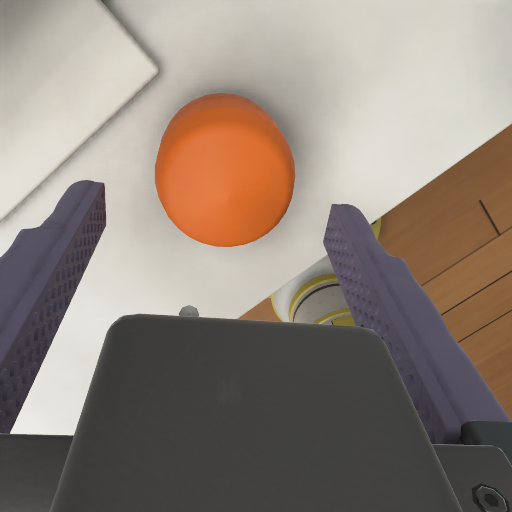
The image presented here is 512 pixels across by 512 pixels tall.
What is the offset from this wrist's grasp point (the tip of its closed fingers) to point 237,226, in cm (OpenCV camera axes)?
(0.6, 0.5, 0.2)

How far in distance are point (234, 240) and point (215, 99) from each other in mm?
54

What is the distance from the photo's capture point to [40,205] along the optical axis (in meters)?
0.209

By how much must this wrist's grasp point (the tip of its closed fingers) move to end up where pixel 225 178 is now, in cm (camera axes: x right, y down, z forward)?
(0.3, -1.1, -1.0)

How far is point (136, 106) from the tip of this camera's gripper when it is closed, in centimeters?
6.5

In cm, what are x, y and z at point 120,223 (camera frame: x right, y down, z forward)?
(-6.5, -1.5, 21.8)

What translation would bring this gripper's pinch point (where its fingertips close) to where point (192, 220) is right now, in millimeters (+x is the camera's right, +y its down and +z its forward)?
(-10, 2, 0)

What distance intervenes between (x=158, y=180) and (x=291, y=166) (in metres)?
0.048

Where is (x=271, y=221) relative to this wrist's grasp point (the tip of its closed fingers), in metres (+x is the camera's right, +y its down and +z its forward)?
(0.019, 0.002, 0.004)

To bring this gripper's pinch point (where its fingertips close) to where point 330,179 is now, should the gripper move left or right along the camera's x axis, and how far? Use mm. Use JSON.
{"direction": "right", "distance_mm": 49}

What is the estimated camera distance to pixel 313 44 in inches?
7.35

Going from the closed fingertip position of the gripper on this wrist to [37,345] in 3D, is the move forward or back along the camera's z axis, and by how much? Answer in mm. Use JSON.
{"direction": "back", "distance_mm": 66}

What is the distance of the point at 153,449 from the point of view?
36mm

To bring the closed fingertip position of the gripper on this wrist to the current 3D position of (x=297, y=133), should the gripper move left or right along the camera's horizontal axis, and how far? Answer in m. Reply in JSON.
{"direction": "right", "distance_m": 0.032}

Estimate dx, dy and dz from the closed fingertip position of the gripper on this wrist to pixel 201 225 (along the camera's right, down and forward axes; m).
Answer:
(-0.007, 0.004, 0.001)

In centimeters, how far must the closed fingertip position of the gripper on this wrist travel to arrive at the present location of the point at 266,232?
2.0

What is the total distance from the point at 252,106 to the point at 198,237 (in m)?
0.054

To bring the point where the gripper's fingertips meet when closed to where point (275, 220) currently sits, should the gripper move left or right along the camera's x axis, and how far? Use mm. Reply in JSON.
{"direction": "right", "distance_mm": 21}

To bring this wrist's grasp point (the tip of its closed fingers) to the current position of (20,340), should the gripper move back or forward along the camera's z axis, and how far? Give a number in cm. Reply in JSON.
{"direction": "back", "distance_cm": 7.7}

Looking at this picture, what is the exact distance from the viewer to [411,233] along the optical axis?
4.024 feet
